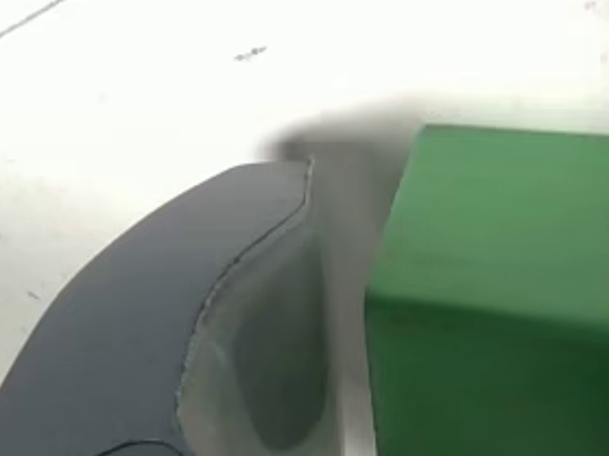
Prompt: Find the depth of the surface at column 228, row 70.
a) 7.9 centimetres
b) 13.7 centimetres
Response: b

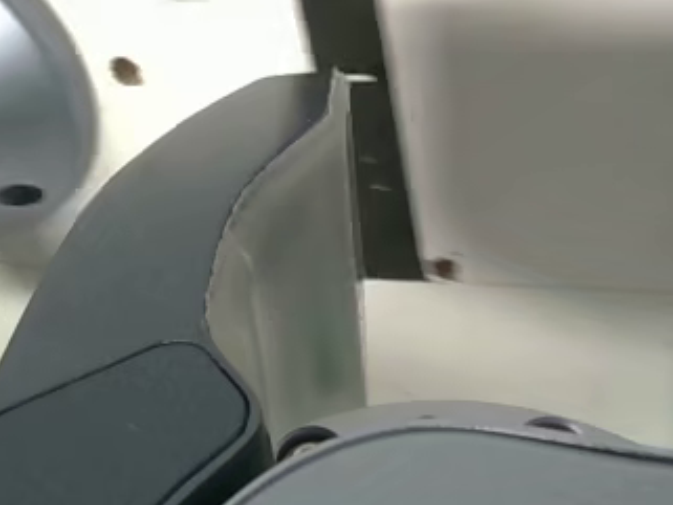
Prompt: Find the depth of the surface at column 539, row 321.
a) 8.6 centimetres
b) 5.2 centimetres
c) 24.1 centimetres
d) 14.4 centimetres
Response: c

